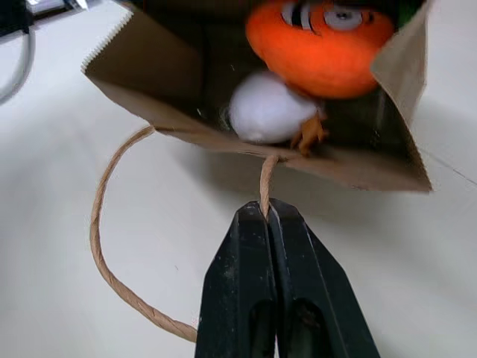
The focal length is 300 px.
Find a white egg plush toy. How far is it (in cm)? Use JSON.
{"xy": [269, 113], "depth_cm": 19.7}
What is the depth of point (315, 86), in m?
0.179
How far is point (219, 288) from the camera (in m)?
0.061
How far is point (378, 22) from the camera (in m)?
0.174
